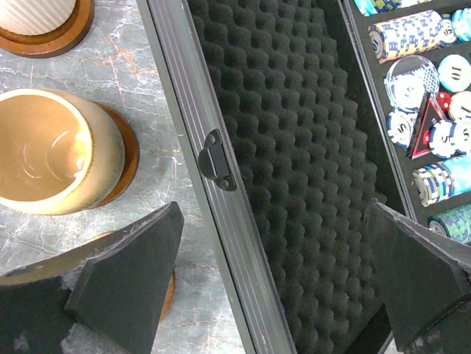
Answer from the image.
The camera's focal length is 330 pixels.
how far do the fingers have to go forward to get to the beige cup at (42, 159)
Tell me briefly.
The axial distance from the jaws to the beige cup at (42, 159) is 4.4 in.
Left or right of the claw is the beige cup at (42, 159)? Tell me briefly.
To bring the tool in line with the beige cup at (42, 159), nudge it left.
